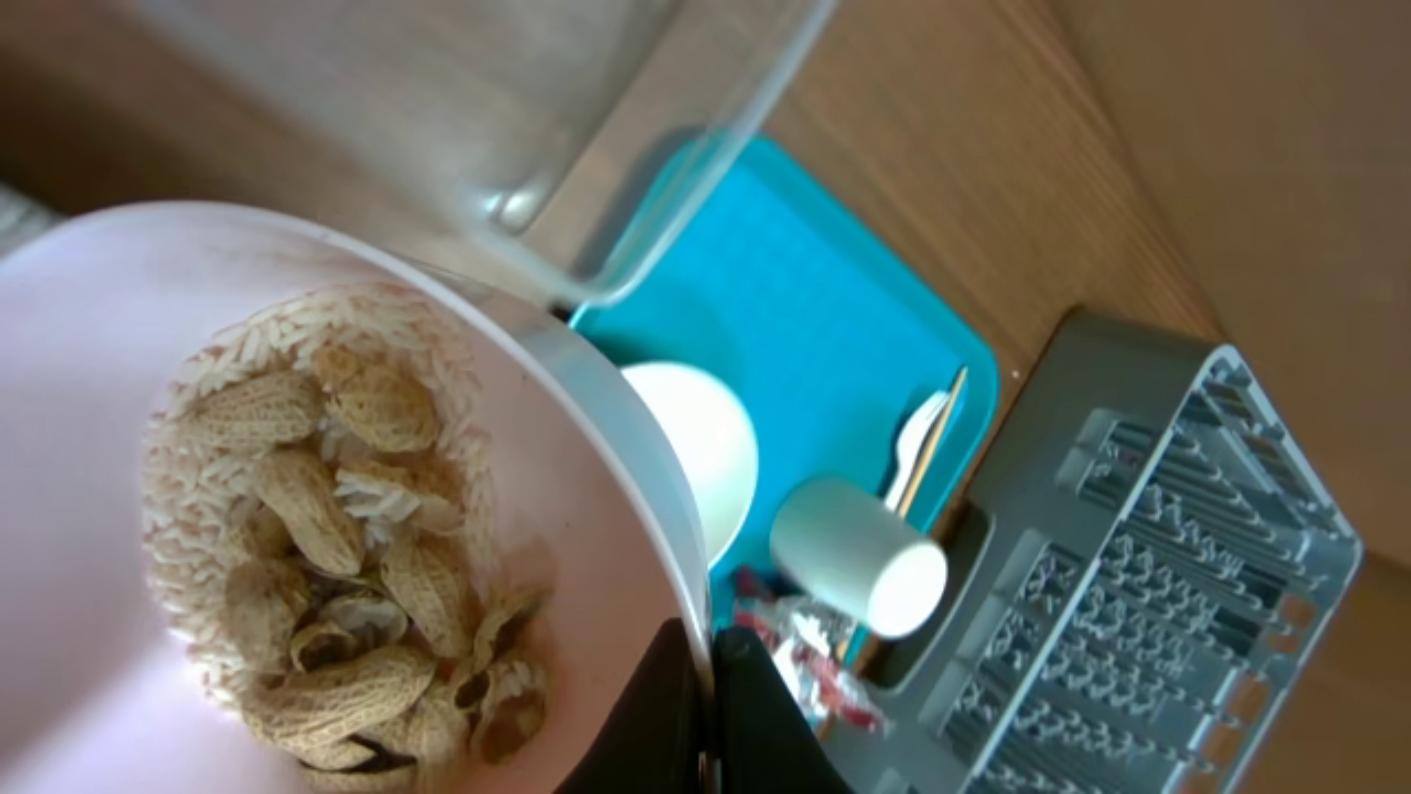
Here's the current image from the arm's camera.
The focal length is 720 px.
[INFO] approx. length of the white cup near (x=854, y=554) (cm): 10
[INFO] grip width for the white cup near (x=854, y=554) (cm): 6
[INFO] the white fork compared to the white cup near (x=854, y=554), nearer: white cup
